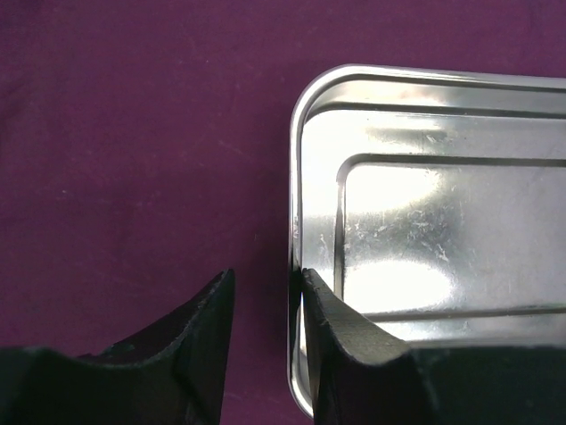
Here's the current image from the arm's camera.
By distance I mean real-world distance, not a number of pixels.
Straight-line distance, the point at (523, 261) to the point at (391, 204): 8.8 cm.
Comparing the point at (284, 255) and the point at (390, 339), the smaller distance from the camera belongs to the point at (390, 339).
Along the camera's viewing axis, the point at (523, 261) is 19.7 cm out.
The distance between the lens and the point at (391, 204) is 18.6 cm.
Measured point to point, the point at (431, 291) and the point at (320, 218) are 7.6 cm apart.
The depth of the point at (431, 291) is 19.0 cm.
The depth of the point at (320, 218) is 18.0 cm.
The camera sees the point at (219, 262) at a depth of 18.4 cm.
